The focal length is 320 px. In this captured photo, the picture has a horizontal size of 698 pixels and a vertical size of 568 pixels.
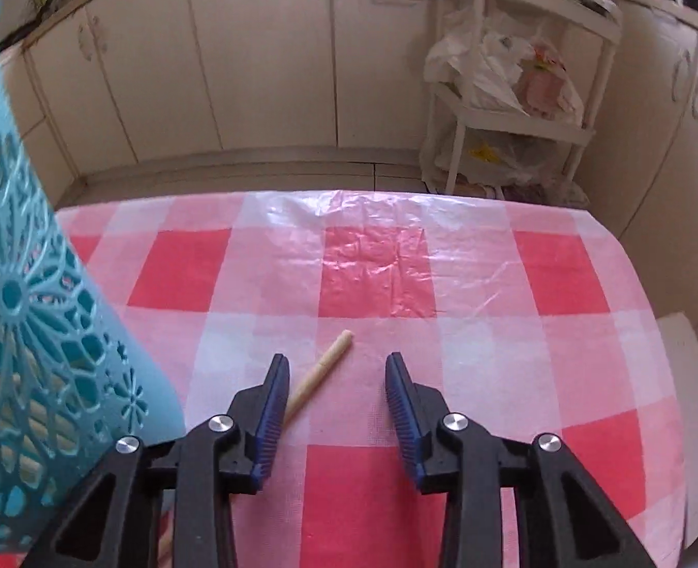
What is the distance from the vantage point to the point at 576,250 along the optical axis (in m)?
0.162

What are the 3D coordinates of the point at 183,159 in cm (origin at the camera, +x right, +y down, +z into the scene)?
(-56.6, -43.0, 92.7)

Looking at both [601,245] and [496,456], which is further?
[601,245]

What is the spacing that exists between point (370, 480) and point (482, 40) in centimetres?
67.0

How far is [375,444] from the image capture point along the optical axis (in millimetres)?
110

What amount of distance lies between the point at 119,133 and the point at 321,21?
0.801 metres

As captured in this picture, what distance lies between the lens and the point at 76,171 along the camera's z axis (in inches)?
35.99

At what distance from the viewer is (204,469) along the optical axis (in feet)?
0.192

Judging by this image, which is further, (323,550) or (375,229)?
(375,229)

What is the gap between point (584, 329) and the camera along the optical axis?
0.132 m

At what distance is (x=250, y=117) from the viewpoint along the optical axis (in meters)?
0.829

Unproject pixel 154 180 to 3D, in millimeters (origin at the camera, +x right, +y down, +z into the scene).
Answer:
(-681, -366, 927)

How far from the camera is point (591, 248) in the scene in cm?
16.3

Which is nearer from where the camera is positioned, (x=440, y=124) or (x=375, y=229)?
(x=375, y=229)

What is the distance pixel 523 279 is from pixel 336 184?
795 mm

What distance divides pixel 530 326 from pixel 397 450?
86 mm

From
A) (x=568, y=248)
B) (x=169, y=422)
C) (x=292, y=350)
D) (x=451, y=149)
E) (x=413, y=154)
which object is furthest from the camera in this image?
(x=413, y=154)

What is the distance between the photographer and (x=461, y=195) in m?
0.705

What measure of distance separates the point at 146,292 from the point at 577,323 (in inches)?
9.16

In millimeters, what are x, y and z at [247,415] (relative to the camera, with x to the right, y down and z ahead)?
(-30, 39, 84)

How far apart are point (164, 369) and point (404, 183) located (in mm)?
864

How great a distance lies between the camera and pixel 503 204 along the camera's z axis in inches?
7.29

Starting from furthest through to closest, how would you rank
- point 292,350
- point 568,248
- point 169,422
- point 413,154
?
point 413,154 > point 568,248 > point 292,350 > point 169,422
